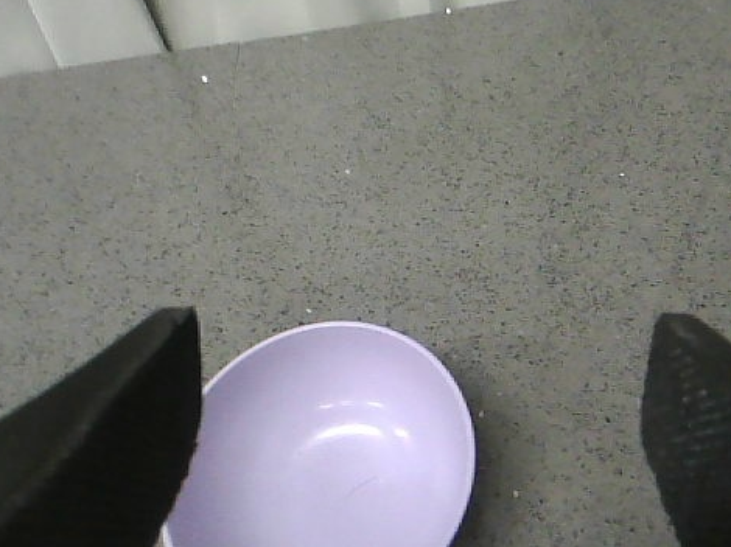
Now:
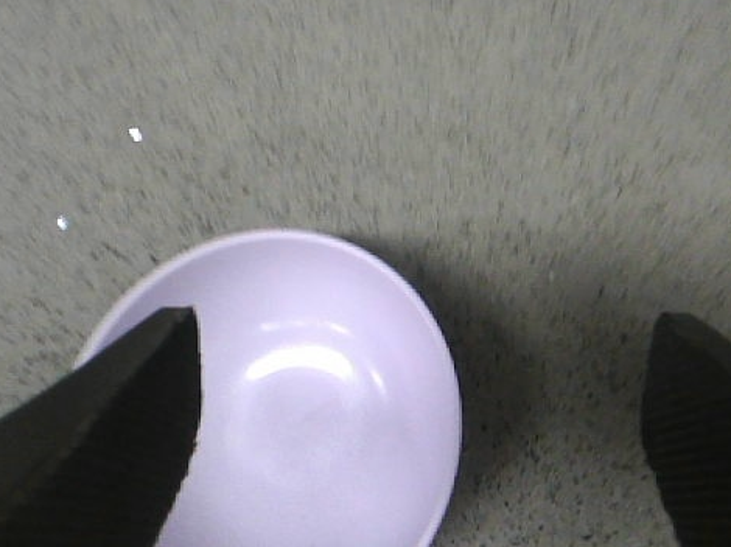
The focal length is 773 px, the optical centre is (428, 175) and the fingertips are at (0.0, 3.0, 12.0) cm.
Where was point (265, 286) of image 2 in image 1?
[319, 371]
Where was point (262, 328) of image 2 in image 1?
[317, 407]
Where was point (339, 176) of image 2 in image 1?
[375, 309]
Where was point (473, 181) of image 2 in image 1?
[480, 306]
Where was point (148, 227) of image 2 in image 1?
[223, 354]
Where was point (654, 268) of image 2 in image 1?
[628, 365]
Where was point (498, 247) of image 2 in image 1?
[503, 355]
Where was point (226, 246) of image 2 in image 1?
[287, 335]
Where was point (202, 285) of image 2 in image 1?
[270, 369]
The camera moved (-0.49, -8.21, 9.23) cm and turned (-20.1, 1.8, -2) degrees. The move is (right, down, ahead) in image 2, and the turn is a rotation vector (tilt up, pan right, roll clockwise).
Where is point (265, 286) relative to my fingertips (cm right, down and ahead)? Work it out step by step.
In image 1: (319, 371)
Lens distortion: small
With the camera's turn undone = (319, 371) rotated by (20.1, -1.8, 2) degrees = (295, 92)
Disparity in y = 92 - 286 = -194 px
Pixels from centre = 92 - 175 = -83 px
Depth = (focal length × move down - pixels from centre × move ahead) / disparity = (773 × (-8.21) - (-83) × 9.23) / (-194) = (-6346.33 - (-766.09)) / (-194) = -5580.24 / (-194) = 28.8 cm
Right of the camera = (x - centre x) × depth / focal length = (265 - 428) × 28.8 / 773 = -6.1 cm
Down from the camera = (y - centre y) × depth / focal length = (286 - 175) × 28.8 / 773 = 4.1 cm
Offset = (right, down, depth) - fingertips = (-6.1, 4.1, 28.8) - (0.0, 3.0, 12.0) = (-6.1, 1.1, 16.8) cm
Between the fingers? no
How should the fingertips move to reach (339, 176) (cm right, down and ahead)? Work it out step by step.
In image 1: (375, 309)
Lens distortion: small
With the camera's turn undone = (375, 309) rotated by (20.1, -1.8, 2) degrees = (350, 33)
Disparity in y = 33 - 176 = -143 px
Pixels from centre = 33 - 175 = -142 px
Depth = (focal length × move down - pixels from centre × move ahead) / disparity = (773 × (-8.21) - (-142) × 9.23) / (-143) = (-6346.33 - (-1310.66)) / (-143) = -5035.67 / (-143) = 35.2 cm
Right of the camera = (x - centre x) × depth / focal length = (339 - 428) × 35.2 / 773 = -4.1 cm
Down from the camera = (y - centre y) × depth / focal length = (176 - 175) × 35.2 / 773 = 0.0 cm
Offset = (right, down, depth) - fingertips = (-4.1, 0.0, 35.2) - (0.0, 3.0, 12.0) = (-4.1, -3.0, 23.2) cm
Between the fingers? no
